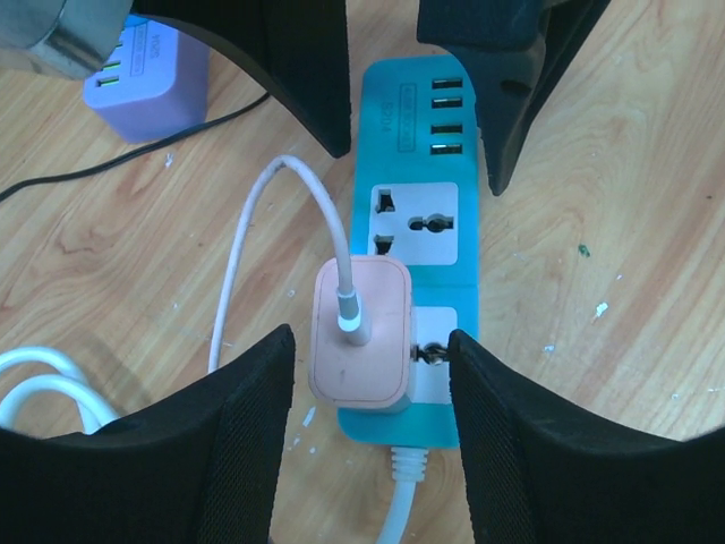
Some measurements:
(1) Judge whether the pink plug at (373, 331) lies more than 8.9 cm away from the camera.
1. No
2. Yes
Solution: 2.
(2) Estimate the real-world distance between the pink plug at (373, 331) and the table at (676, 227).
1. 4.6 cm
2. 6.7 cm
3. 9.8 cm
4. 14.4 cm
Solution: 4.
(3) I need to know which is nearer the camera, pixel (158, 81) or the table at (676, 227).
1. pixel (158, 81)
2. the table at (676, 227)
Solution: 2.
(4) Does the teal power strip at (414, 147) fall at a range of less than 9.2 cm from the camera?
1. Yes
2. No
Solution: 2.
(5) Give me the range from the camera to pixel (214, 132).
1. 44.4 cm
2. 25.7 cm
Solution: 2.
(6) Who's closer to the camera, pixel (181, 374) or pixel (369, 358)?
1. pixel (369, 358)
2. pixel (181, 374)
Solution: 1.
(7) Guess how far pixel (557, 240) is from the lens.
1. 11.7 cm
2. 35.5 cm
3. 20.4 cm
Solution: 3.
(8) How far does pixel (158, 81) sit from the teal power strip at (414, 147)?
1. 26.1 cm
2. 13.0 cm
Solution: 2.
